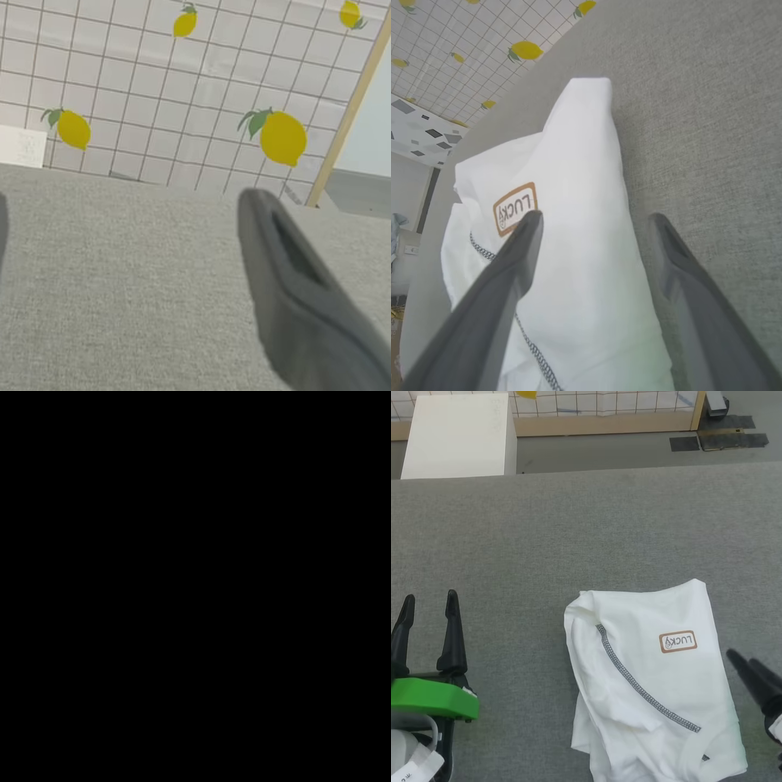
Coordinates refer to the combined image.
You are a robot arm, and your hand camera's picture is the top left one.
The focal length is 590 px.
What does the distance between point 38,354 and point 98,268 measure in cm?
7.2

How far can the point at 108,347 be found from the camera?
0.882 feet

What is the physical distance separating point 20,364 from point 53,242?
0.092 metres

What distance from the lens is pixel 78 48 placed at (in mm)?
833

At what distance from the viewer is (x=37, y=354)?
253 mm

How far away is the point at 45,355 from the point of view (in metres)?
0.253

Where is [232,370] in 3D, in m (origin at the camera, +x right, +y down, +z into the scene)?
(0.016, 0.080, 0.278)

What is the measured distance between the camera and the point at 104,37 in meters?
0.832

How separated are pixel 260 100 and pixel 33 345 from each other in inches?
28.52

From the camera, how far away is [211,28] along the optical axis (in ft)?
2.803

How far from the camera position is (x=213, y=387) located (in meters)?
0.266

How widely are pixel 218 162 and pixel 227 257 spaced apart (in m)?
0.623

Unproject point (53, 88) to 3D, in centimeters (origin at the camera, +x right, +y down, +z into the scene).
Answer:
(-21.6, -16.4, 86.1)

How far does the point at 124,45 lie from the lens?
2.767 feet

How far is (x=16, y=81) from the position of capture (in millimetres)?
845

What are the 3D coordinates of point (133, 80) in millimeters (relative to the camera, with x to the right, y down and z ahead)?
(-93, -176, 875)

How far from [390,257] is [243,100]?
21.37 inches
